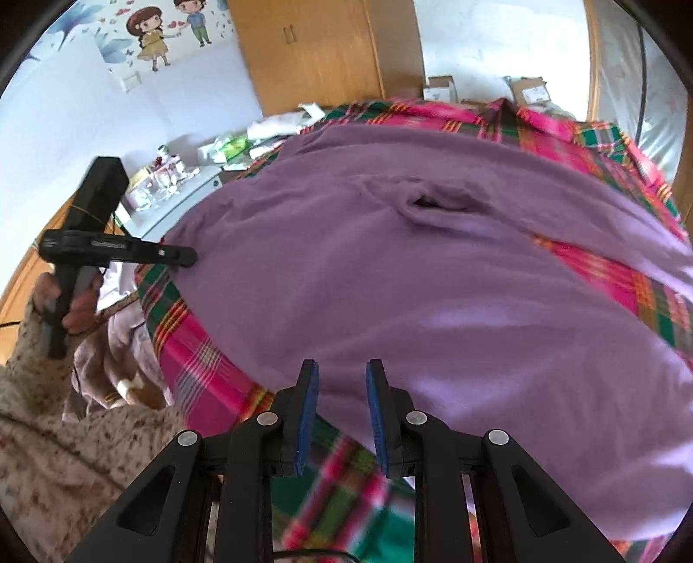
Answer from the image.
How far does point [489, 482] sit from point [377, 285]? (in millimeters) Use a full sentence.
The estimated distance from point [489, 482] to point [377, 285] is 142 millimetres.
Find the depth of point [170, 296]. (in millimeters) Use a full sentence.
The photo places point [170, 296] at a depth of 243 millimetres.
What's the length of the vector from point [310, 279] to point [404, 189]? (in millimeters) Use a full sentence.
Point [310, 279] and point [404, 189] are 112 millimetres apart.
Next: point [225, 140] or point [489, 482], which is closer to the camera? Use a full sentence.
In this photo, of point [225, 140] and point [489, 482], the one closer to the camera is point [489, 482].
